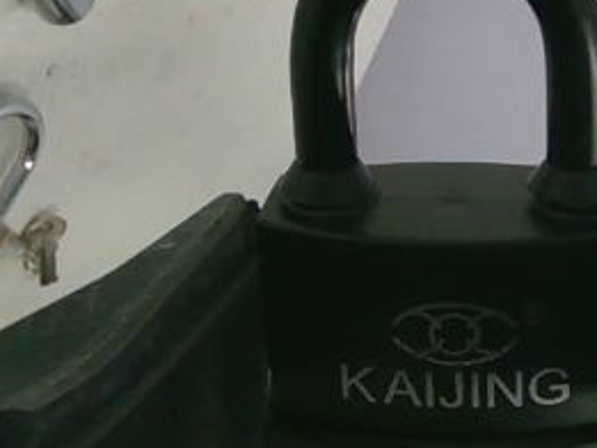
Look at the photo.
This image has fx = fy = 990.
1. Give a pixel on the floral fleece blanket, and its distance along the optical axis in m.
Can't see any floral fleece blanket.
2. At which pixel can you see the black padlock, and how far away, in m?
(451, 334), 0.13 m
